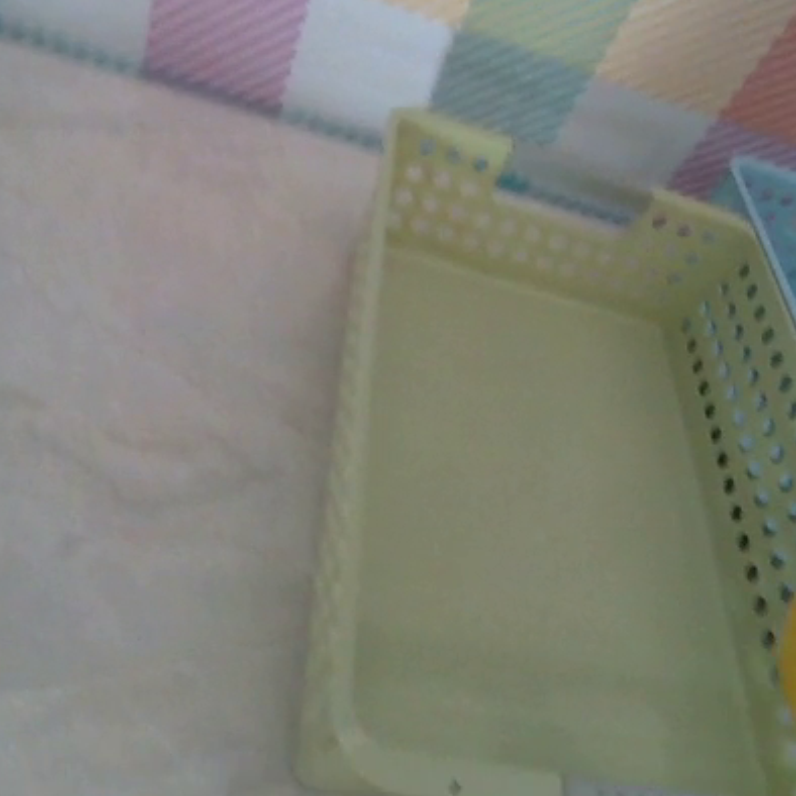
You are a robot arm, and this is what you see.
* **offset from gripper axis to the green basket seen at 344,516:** left by 0.4 inches / down by 3.3 inches
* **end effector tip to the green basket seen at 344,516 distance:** 5.9 inches
